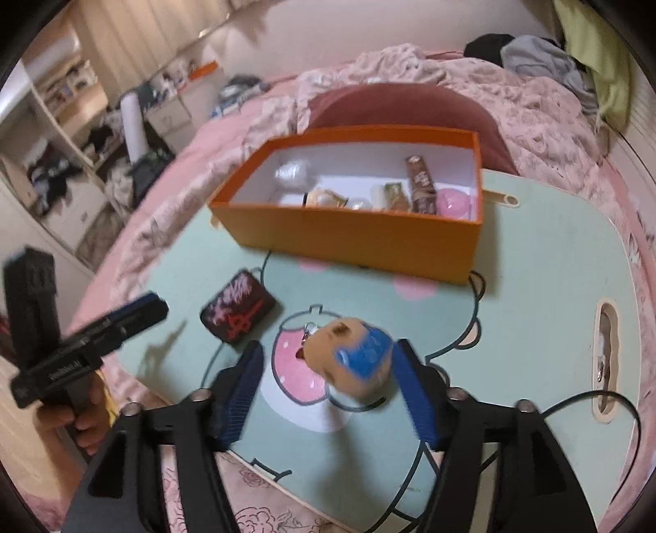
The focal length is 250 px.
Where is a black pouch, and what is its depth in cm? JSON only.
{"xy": [237, 311], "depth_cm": 18.6}
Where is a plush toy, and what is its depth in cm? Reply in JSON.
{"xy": [354, 360], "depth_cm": 13.0}
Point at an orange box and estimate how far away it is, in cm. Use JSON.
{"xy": [352, 237], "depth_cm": 17.8}
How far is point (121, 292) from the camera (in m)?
0.38
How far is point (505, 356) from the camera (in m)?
0.14
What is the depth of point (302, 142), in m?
0.25
